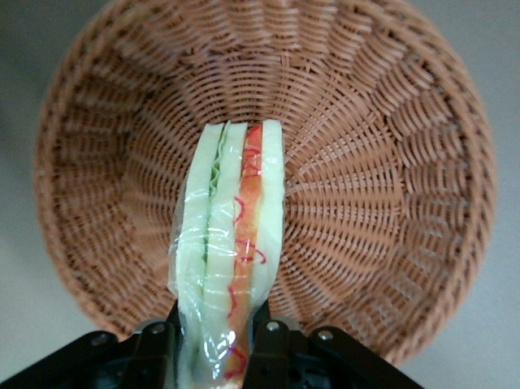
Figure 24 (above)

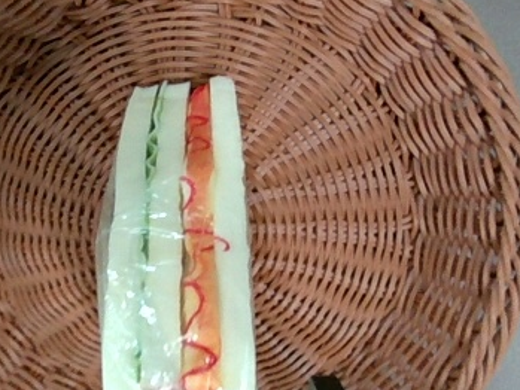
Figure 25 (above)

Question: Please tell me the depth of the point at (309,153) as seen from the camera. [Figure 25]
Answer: 27.8 cm

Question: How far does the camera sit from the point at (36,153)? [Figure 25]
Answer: 27.0 cm

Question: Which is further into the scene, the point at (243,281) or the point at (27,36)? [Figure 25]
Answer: the point at (27,36)

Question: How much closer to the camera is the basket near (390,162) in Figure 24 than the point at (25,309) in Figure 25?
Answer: 6.6 cm

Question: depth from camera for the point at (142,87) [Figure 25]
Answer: 26.2 cm

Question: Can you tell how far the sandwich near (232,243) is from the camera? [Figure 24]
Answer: 15.3 cm

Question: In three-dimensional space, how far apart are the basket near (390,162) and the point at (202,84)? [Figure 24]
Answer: 14.4 cm

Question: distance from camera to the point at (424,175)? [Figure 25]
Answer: 27.8 cm

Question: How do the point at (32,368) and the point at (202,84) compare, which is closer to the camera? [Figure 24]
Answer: the point at (32,368)

